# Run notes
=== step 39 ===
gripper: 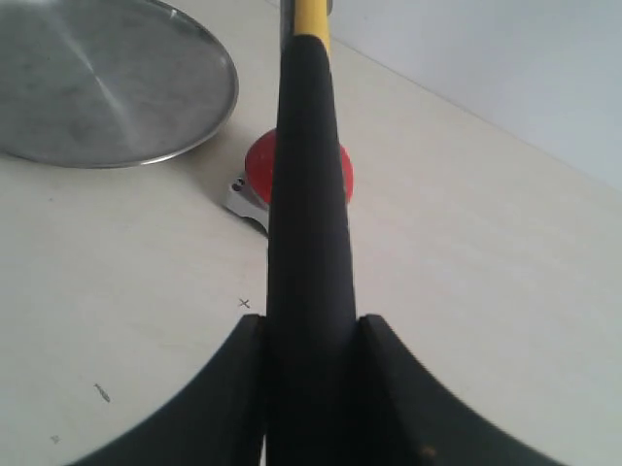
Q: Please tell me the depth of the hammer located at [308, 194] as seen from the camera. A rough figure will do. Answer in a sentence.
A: The range from the camera to the hammer located at [308, 194] is 122 mm.
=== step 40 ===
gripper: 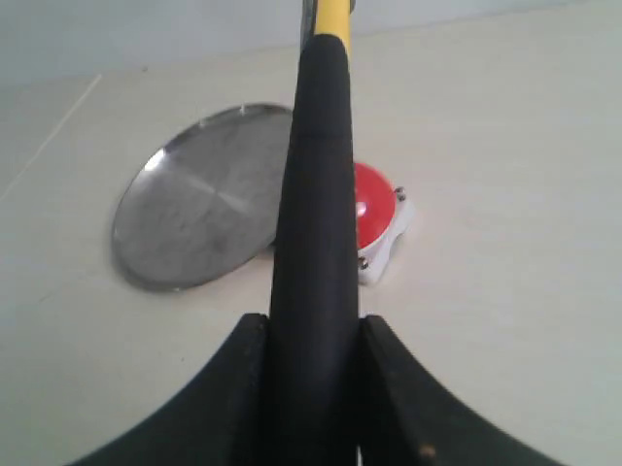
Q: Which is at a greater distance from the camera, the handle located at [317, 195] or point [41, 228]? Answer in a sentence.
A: Between the handle located at [317, 195] and point [41, 228], the greater distance from the camera belongs to point [41, 228].
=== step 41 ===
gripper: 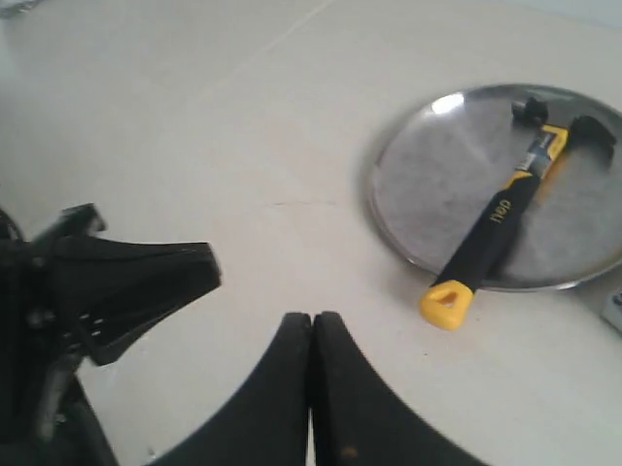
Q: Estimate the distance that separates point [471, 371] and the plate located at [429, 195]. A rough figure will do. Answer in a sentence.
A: The segment joining point [471, 371] and the plate located at [429, 195] has a length of 171 mm.
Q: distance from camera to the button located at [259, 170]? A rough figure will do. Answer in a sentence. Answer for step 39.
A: The button located at [259, 170] appears at a camera distance of 364 mm.
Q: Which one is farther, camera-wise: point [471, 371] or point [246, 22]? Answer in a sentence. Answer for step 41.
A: Comparing point [471, 371] with point [246, 22], the object at greater depth is point [246, 22].
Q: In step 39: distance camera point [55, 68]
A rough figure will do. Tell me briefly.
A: The range from the camera to point [55, 68] is 437 mm.
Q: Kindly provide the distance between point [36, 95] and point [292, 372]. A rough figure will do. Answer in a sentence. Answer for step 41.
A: In the real scene, point [36, 95] and point [292, 372] are separated by 902 mm, point to point.
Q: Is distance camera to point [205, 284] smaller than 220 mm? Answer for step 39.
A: No
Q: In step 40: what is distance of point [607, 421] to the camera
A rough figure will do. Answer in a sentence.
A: Seen from the camera, point [607, 421] lies at a depth of 274 mm.
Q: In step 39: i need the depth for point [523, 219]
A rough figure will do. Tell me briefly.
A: Point [523, 219] is at a depth of 508 mm.
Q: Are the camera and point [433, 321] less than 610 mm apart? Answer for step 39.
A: Yes
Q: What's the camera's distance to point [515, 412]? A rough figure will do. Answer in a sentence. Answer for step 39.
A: The distance between the camera and point [515, 412] comes out to 366 mm.
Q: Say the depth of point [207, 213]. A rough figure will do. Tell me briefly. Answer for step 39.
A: Point [207, 213] has a depth from the camera of 396 mm.
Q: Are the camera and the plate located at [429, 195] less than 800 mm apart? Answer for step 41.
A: Yes
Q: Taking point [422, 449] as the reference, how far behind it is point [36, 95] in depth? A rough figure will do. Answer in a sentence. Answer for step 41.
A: The depth offset of point [36, 95] relative to point [422, 449] is 761 mm.
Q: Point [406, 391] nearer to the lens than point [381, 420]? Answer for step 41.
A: No
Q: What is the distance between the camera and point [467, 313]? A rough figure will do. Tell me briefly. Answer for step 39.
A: Point [467, 313] lies at roughly 411 mm from the camera.
